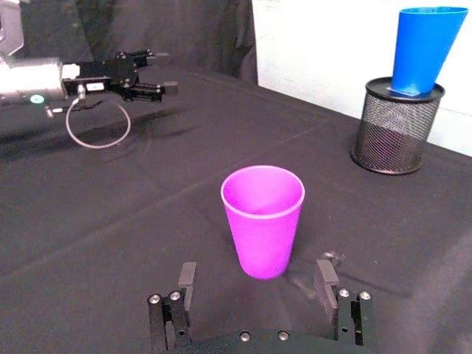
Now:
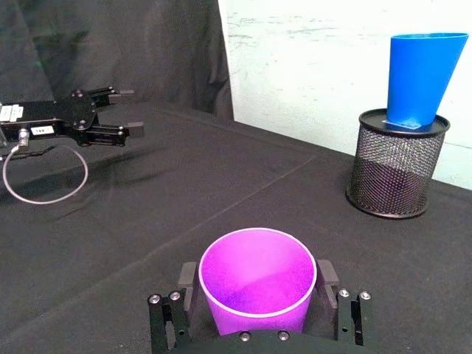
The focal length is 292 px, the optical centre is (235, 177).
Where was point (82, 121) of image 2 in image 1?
[127, 79]
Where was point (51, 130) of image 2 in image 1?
[102, 87]
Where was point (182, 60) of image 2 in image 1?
[211, 24]
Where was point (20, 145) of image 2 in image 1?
[79, 99]
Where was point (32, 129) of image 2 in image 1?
[87, 85]
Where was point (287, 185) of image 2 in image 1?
[300, 143]
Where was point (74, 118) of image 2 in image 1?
[120, 77]
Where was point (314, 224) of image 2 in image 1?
[319, 175]
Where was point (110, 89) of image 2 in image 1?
[148, 52]
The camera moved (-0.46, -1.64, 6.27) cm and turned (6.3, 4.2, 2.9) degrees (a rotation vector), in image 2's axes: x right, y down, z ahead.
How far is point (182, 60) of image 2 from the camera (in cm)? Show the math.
Same point in image 1: (211, 24)
Lens distortion: small
Without the rotation = (211, 24) rotated by (-6.3, -4.2, -2.9) degrees = (184, 63)
Shift in y = 63 - 60 = 3 px, too small to triangulate
Depth by eye ≈ 87.9 cm
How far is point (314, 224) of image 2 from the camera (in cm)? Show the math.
Same point in image 1: (319, 175)
Lens distortion: small
Without the rotation = (319, 175) rotated by (-6.3, -4.2, -2.9) degrees = (297, 203)
Shift in y = 203 - 224 = -21 px
Pixels from centre = 203 - 177 = 26 px
Depth = (focal length · move down - pixels from centre · move ahead) / shift = (292 · (-1.64) - 26 · 6.27) / (-21) = (-478.88 - 163.02) / (-21) = -641.9 / (-21) = 30.6 cm
